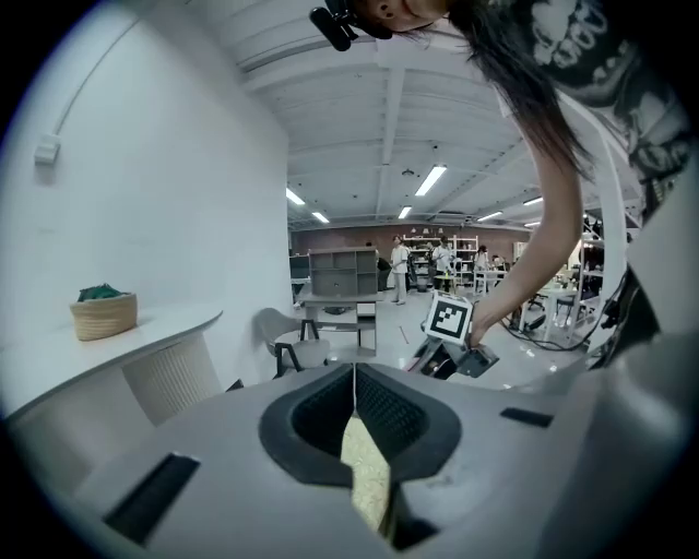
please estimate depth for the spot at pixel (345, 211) 167.6 in.
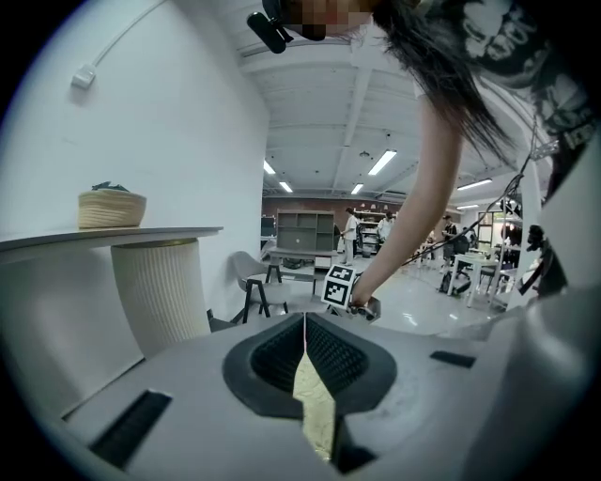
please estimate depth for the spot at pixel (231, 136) 41.9 in.
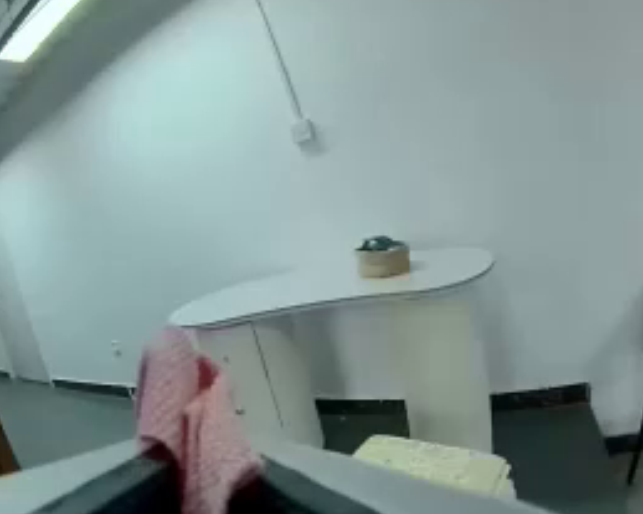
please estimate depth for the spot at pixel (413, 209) 60.1 in.
